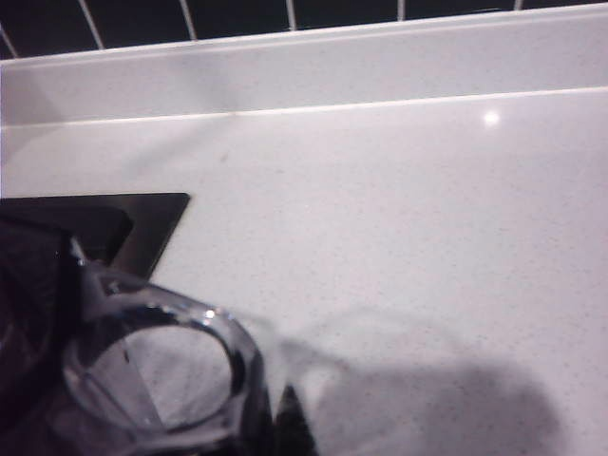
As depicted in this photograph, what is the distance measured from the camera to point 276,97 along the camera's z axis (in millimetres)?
343

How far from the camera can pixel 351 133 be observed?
0.313 m

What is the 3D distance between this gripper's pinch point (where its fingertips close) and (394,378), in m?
0.085

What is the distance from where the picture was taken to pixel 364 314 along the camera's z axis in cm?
19.1

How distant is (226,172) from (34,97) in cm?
20.3

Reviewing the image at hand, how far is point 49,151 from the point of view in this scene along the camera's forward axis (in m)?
0.346

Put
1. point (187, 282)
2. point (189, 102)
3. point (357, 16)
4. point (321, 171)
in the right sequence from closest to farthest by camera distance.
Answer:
point (187, 282), point (321, 171), point (357, 16), point (189, 102)

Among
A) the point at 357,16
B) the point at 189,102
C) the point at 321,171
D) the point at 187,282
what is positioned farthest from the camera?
the point at 189,102

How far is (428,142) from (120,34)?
0.808ft

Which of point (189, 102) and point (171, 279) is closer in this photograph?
point (171, 279)

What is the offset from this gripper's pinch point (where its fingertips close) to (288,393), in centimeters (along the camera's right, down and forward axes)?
(0.1, 2.7, 7.1)

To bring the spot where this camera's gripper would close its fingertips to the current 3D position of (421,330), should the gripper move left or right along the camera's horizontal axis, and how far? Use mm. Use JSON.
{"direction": "right", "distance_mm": 56}

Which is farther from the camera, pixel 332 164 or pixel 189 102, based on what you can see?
pixel 189 102

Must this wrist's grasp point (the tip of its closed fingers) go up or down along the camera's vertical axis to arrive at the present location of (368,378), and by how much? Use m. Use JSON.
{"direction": "down", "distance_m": 0.022}

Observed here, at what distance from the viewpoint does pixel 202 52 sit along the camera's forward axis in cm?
32.6

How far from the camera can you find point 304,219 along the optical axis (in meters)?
0.246

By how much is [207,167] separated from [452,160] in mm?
163

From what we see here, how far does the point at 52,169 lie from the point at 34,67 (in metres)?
0.093

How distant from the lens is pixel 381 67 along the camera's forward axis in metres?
0.319

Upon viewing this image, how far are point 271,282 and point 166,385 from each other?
0.212ft

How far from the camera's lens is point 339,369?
0.565 feet

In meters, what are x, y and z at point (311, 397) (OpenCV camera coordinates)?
(0.001, 0.065, 0.165)

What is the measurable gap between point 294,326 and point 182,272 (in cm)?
7.1

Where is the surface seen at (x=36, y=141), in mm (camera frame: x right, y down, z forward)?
(-229, -72, 364)

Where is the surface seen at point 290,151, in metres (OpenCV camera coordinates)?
(-0.014, -0.053, 0.305)

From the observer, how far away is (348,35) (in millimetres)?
307

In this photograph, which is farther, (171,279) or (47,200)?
(47,200)
